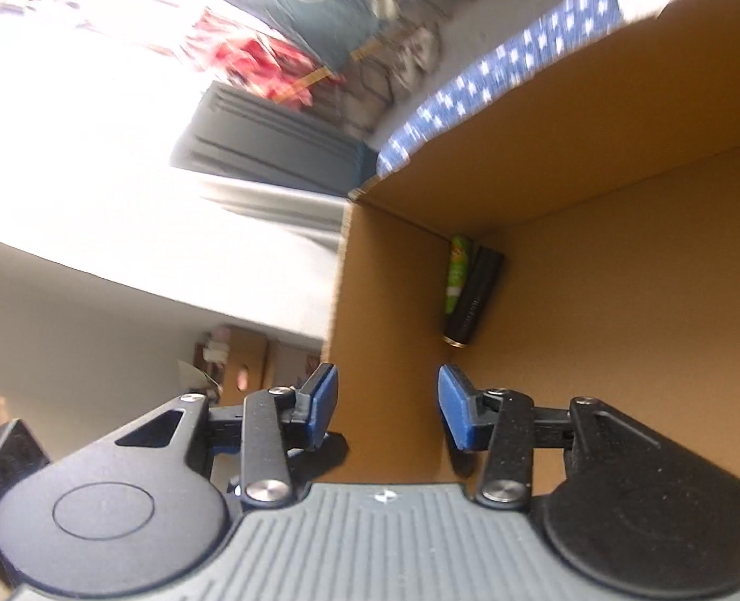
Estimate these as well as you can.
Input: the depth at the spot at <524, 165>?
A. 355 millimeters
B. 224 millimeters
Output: B.
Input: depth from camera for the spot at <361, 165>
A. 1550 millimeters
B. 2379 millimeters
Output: A.
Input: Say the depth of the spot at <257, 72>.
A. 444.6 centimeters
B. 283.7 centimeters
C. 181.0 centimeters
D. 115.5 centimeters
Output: C.
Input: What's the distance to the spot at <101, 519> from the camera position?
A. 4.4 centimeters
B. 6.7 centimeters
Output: A.
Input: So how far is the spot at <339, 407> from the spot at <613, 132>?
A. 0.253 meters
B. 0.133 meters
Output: A.
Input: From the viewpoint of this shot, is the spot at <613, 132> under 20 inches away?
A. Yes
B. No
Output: A.
